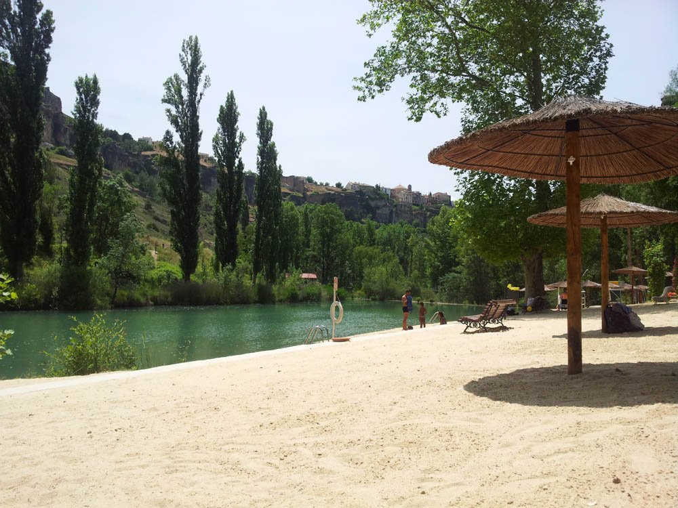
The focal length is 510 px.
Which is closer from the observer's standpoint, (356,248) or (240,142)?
(240,142)

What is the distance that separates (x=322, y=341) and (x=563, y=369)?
7.53 m

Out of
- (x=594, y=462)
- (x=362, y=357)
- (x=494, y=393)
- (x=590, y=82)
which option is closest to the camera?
(x=594, y=462)

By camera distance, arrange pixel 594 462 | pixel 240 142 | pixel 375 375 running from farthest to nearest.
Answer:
pixel 240 142 > pixel 375 375 > pixel 594 462

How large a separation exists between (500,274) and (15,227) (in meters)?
40.0

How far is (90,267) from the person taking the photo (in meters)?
32.1

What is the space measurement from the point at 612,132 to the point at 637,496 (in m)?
5.14

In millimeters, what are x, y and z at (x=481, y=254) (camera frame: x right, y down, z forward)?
(5631, 13, 20359)

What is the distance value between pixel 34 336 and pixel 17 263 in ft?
47.4

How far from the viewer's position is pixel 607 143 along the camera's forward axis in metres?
6.91

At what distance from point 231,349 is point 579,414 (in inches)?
505

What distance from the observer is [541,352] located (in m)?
7.61

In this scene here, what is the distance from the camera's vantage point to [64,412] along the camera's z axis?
5492 mm

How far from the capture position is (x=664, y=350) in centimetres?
686

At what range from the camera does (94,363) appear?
9.56m

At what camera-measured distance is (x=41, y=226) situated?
33.6 metres

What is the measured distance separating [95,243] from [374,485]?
1671 inches

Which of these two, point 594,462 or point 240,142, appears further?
point 240,142

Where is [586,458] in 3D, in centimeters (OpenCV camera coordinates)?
(154, 128, 321)

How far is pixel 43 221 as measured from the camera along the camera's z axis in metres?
33.7

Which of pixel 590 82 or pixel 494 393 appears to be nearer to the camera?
pixel 494 393

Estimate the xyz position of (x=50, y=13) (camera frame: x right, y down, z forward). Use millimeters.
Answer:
(-16826, -14058, 29953)

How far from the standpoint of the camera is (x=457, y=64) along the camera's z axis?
19453 millimetres
